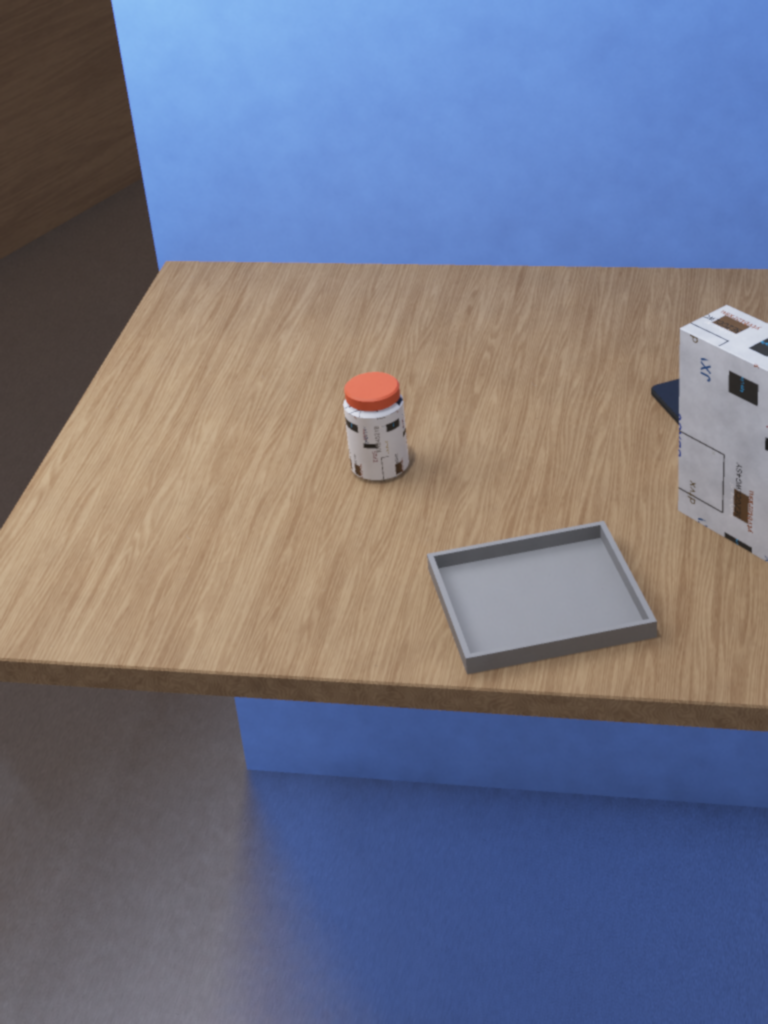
Question: How much is the distance from the surface at column 587, row 728 to the jar @ column 375, row 426? (in metres) Leave out the unit.
Answer: 0.98

Question: camera to the tray @ column 539, row 597 distance pls
(in metres) Leave out the unit.
Answer: 1.69

Question: i need the depth for the jar @ column 375, row 426
(in metres) Leave out the unit.
Answer: 1.83

Question: What's the straight distance from the tray @ column 539, row 597 over to the surface at column 1, row 488? (in metres) Leave out the unit.
Answer: 2.09

